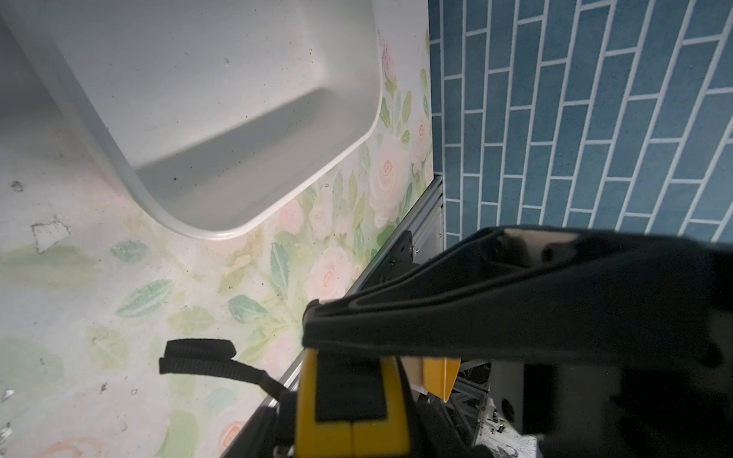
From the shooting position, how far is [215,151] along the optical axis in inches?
8.34

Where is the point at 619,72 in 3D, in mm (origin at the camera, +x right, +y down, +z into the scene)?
(386, -224, 496)

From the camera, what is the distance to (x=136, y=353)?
0.597ft

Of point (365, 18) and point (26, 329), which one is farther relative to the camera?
point (365, 18)

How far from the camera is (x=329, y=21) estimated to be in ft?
0.88

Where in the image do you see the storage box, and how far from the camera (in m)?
(230, 180), 0.216 m

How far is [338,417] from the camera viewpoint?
0.240ft

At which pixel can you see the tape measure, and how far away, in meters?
[352,434], 0.071 meters

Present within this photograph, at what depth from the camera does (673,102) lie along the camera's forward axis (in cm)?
48.7

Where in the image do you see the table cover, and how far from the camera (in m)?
(49, 289), 0.142 m

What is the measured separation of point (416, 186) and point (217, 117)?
1.393 ft

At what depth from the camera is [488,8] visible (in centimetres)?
52.4

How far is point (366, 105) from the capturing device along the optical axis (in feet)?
0.94

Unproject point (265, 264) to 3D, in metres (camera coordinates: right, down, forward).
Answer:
(-0.098, 0.032, 0.272)

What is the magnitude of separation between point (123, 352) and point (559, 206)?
0.72m

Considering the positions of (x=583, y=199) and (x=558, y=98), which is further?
(x=583, y=199)

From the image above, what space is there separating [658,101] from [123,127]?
2.237 feet

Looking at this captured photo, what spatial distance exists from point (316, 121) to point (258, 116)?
61 mm

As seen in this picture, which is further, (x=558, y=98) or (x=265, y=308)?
(x=558, y=98)

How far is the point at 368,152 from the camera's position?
408mm
